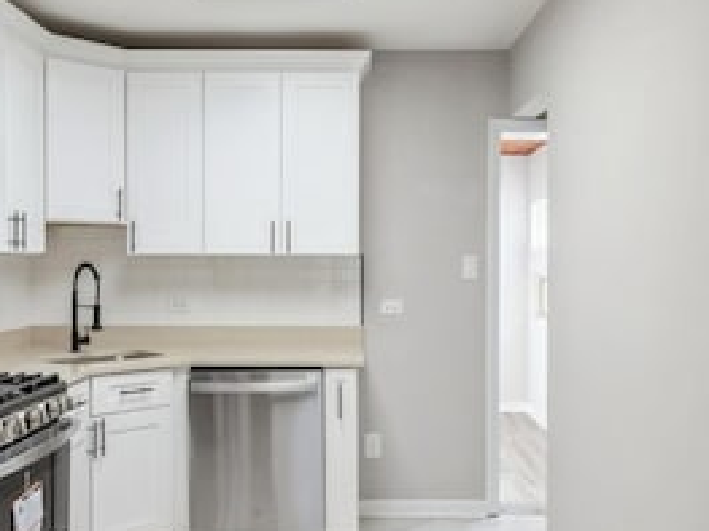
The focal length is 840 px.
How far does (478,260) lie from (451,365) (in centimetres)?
61

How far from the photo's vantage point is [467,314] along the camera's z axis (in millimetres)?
4704

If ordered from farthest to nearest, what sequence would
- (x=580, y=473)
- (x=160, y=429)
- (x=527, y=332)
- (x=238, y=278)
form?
(x=527, y=332) → (x=238, y=278) → (x=160, y=429) → (x=580, y=473)

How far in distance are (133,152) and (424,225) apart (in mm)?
1626

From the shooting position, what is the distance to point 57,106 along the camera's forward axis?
402cm

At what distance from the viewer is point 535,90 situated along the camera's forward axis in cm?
400

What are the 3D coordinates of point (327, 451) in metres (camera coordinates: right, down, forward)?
(-0.13, 0.89, 4.02)

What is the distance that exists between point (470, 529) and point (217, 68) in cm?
277

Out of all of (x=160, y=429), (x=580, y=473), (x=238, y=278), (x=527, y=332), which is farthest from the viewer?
(x=527, y=332)

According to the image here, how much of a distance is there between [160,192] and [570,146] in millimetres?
2103

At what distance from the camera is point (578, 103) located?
10.6ft

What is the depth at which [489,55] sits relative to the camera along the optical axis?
4.70 m

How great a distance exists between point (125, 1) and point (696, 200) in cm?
268

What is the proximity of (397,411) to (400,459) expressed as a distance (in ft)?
0.89

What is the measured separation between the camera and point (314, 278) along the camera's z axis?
4.66 m

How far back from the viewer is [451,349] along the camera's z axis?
470 centimetres

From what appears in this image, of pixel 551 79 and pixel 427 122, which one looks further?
pixel 427 122

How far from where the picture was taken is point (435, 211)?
4708 millimetres

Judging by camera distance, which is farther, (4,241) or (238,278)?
(238,278)

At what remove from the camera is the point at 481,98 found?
469cm

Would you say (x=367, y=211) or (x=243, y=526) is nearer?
(x=243, y=526)

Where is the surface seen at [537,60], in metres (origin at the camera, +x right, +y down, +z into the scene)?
(0.86, -0.97, 3.96)

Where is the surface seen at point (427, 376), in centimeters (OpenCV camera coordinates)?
(40, 62, 470)
